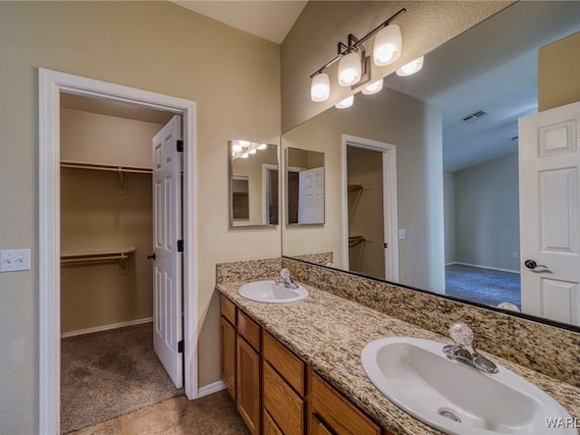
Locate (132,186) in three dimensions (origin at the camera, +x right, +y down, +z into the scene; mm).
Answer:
(-1978, -381, 3041)

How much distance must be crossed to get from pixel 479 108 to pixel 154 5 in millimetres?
2022

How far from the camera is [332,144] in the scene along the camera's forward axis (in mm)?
1794

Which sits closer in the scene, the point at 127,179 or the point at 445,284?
the point at 445,284

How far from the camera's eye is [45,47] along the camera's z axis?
52.5 inches

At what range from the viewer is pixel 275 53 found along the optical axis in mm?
2199

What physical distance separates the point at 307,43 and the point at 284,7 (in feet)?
1.08

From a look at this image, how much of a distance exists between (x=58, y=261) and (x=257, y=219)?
4.22ft

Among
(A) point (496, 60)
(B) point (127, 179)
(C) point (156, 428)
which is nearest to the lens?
(A) point (496, 60)

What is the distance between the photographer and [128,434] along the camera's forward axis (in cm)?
150

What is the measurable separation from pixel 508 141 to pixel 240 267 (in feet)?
5.58

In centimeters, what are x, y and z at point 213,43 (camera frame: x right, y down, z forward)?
(-59, -132, 188)

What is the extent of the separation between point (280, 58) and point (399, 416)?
2.48 meters

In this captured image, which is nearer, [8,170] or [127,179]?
[8,170]

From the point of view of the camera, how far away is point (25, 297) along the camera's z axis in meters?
1.28

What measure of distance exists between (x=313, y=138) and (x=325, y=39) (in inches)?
25.9

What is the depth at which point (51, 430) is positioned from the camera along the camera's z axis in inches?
52.0

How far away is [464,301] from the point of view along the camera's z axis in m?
1.04

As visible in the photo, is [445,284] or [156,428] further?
[156,428]

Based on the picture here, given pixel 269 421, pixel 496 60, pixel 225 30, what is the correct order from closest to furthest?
pixel 496 60 < pixel 269 421 < pixel 225 30

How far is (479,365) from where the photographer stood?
0.83 m

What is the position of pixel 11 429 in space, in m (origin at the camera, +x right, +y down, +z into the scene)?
(-1.47, 1.12, 1.25)

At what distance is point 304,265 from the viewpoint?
1.93 m
